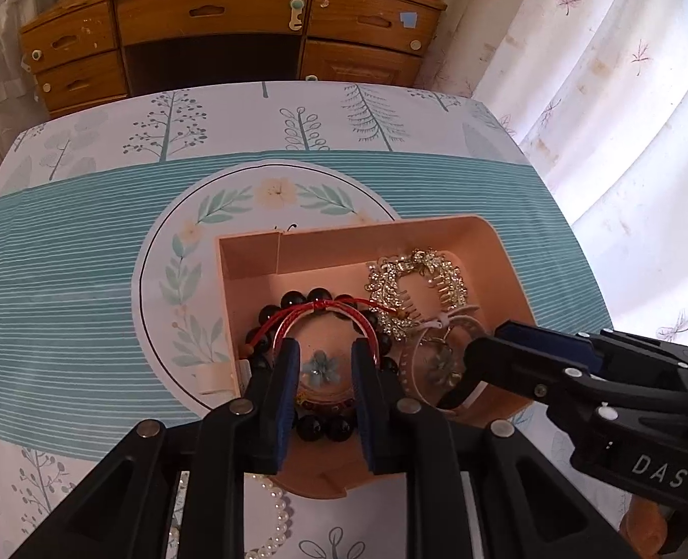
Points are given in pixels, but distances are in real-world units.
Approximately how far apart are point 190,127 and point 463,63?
634 millimetres

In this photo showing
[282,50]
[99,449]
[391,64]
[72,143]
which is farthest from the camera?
[391,64]

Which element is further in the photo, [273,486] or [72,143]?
[72,143]

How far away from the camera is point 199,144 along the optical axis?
9.15 inches

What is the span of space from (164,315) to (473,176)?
301 millimetres

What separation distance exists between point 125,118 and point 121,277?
192 mm

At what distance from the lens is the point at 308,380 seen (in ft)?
0.551

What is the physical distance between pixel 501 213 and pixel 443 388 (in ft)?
0.608

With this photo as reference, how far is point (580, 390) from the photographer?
72 millimetres

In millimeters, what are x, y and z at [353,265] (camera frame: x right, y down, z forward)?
(6, -10, 209)

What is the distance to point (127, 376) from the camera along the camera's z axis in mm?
147

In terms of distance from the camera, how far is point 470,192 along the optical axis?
0.905 feet

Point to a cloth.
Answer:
(57, 268)

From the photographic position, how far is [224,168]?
0.227 m

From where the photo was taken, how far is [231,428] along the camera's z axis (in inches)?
2.66

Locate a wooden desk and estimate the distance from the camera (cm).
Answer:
[234,25], 52.9 cm

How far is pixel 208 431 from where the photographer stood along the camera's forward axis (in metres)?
0.065

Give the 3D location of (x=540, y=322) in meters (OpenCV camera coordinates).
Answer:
(0.170, 0.039, 0.229)

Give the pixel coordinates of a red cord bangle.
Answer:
(320, 311)

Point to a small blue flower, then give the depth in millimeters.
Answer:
(321,368), 174 millimeters

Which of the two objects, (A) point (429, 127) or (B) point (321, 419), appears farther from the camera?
(A) point (429, 127)
